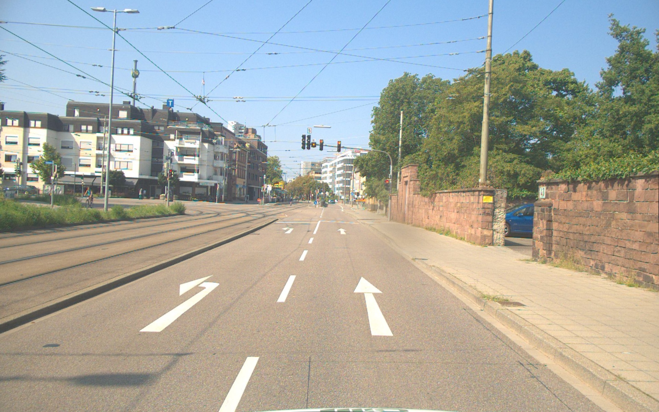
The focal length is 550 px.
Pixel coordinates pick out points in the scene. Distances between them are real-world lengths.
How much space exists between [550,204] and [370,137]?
42.9 m

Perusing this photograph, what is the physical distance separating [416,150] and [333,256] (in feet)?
128

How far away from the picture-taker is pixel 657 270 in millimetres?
9594

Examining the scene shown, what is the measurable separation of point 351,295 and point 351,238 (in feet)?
46.5

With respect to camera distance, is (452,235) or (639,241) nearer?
(639,241)

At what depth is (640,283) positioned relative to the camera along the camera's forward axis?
10.00 m

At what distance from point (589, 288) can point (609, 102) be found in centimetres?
3236

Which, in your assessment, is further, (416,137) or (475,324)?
(416,137)

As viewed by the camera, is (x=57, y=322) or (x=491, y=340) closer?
(x=491, y=340)

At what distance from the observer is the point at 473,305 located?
8560 mm

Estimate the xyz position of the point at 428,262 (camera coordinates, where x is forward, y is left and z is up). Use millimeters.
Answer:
(14137, -2391, -1454)

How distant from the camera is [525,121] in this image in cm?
4508

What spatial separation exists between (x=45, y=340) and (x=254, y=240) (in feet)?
50.8

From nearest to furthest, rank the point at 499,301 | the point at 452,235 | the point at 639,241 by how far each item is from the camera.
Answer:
1. the point at 499,301
2. the point at 639,241
3. the point at 452,235

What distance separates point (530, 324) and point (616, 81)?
3984 cm

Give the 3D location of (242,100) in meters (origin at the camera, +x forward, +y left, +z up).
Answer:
(24.32, 4.05, 4.28)

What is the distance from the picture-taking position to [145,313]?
7599mm

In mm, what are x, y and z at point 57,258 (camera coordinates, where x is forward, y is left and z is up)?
(12880, 6454, -1244)

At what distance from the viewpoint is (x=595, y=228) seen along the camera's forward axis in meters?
11.9

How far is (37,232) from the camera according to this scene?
19440 millimetres

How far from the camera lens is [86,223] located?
78.5 feet

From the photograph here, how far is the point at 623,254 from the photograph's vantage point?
10.7m

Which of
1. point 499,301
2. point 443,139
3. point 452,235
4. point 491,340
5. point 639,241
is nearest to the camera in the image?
point 491,340
